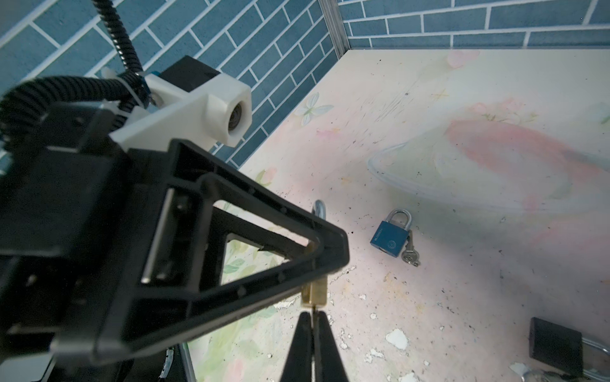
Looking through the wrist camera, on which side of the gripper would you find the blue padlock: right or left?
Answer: right
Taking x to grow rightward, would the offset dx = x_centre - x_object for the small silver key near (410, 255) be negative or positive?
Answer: negative
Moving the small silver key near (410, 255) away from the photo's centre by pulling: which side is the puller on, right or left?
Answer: right
